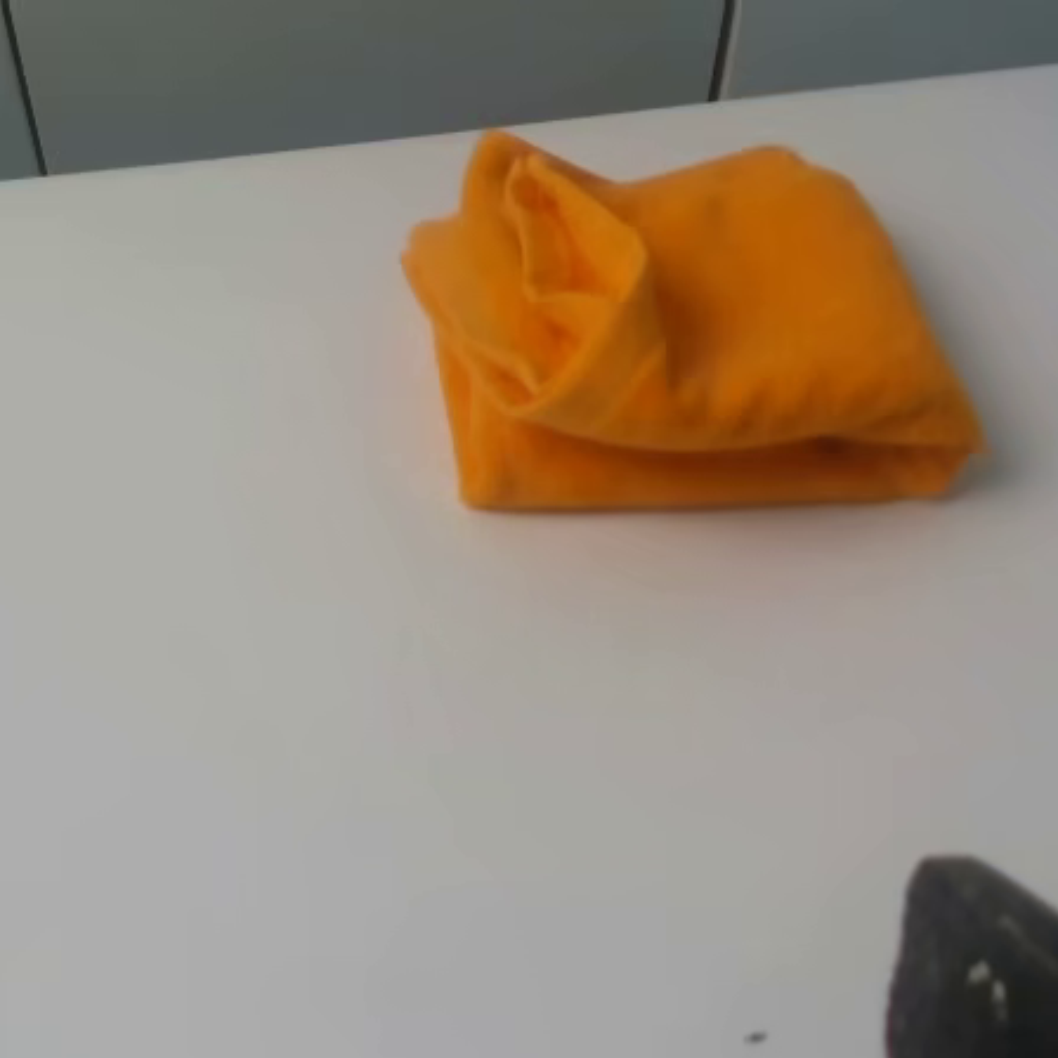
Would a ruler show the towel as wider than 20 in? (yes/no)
No.
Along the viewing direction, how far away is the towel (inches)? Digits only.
19.8
